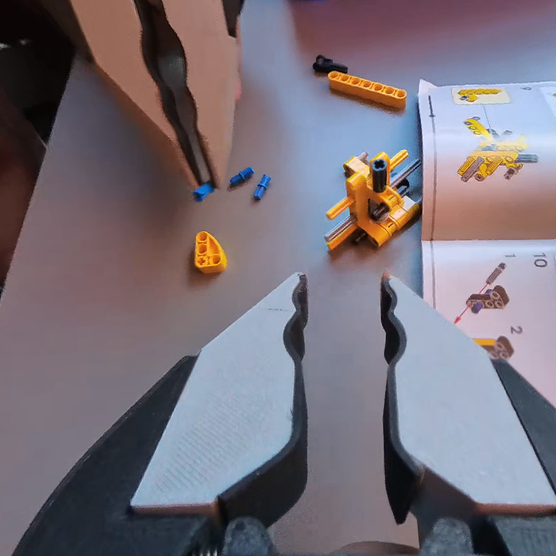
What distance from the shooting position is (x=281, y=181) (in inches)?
10.02

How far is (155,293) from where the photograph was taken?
239mm

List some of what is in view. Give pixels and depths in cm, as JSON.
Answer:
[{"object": "long orange beam", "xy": [367, 90], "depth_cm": 26.1}, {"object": "blue pin", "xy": [201, 191], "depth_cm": 19.9}, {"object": "black connector", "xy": [329, 63], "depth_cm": 28.3}, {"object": "yellow lego assembly", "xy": [371, 198], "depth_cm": 20.3}]

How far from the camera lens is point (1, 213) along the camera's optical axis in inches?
11.63

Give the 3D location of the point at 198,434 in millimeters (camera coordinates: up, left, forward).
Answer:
(-30, 14, 76)

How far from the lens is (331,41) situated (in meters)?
0.302

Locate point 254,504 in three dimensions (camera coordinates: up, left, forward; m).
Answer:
(-0.039, 0.003, 0.065)

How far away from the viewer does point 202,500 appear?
0.063 meters

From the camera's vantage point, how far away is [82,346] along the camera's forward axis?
23.5 centimetres

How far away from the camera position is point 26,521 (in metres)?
0.197

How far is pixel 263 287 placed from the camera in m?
0.224
